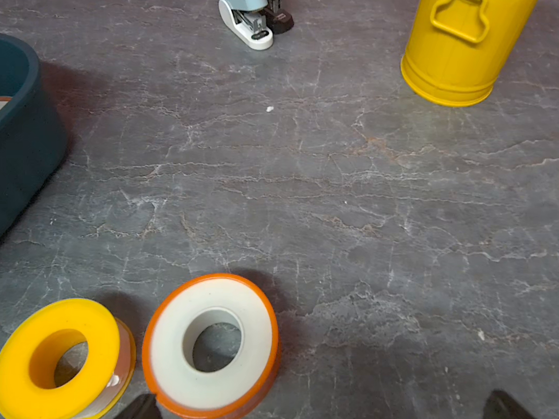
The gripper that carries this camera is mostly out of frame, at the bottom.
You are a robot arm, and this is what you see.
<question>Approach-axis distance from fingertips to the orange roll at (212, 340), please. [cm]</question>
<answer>9.4cm.</answer>
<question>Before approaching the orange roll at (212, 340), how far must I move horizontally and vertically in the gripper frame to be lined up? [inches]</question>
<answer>2.5in left, 2.7in down.</answer>
